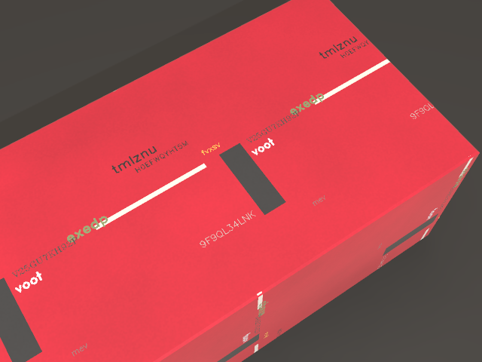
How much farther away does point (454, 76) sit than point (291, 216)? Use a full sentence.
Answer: In this image, point (454, 76) is behind point (291, 216) by roughly 11.1 cm.
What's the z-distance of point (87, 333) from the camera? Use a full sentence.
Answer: From where the picture was taken, point (87, 333) is about 18.3 cm away.
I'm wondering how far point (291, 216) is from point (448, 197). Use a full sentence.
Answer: Taking depth into account, point (448, 197) and point (291, 216) are 7.1 cm apart.
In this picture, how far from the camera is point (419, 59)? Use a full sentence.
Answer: Looking through the camera, point (419, 59) is about 31.5 cm away.
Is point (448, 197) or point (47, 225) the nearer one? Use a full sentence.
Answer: Of point (448, 197) and point (47, 225), the shallower in depth is point (47, 225).
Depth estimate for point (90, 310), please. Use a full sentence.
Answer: The depth of point (90, 310) is 18.6 cm.
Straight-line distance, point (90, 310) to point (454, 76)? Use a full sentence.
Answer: Taking depth into account, point (90, 310) and point (454, 76) are 21.0 cm apart.
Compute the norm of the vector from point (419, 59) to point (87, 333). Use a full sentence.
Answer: Between point (419, 59) and point (87, 333), the distance is 21.2 cm.
